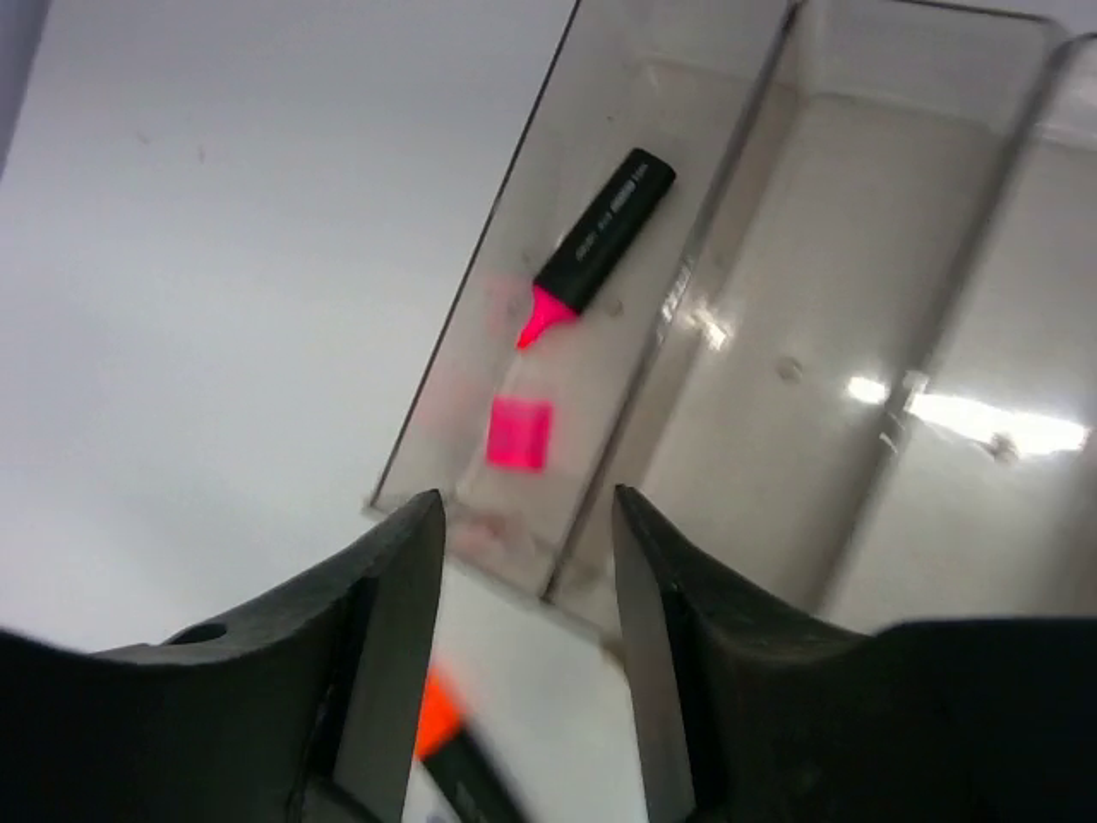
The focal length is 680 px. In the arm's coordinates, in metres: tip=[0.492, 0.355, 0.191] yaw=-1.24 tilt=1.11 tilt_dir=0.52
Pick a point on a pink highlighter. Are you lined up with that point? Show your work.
Pink highlighter: pixel (600, 232)
Spot straight below the gripper: (660, 526)
Gap right in the image ≈ -0.016 m
Gap up in the image ≈ 0.123 m
Image right, in the arm's axes = (cos(yaw), sin(yaw)) = (cos(-1.24), sin(-1.24)) = (0.325, -0.946)
Image up, in the arm's axes = (-sin(yaw), cos(yaw)) = (0.946, 0.325)
Move = gap right × image right + gap up × image up = -0.016 × (0.325, -0.946) + 0.123 × (0.946, 0.325) = (0.111, 0.055) m
Goal = tip + move = (0.492, 0.355) + (0.111, 0.055) = (0.603, 0.410) m
Distance to move = √(0.111² + 0.055²) = 0.124 m
Lined up (within 0.02 m)? 0.124 ≥ 0.02, so no
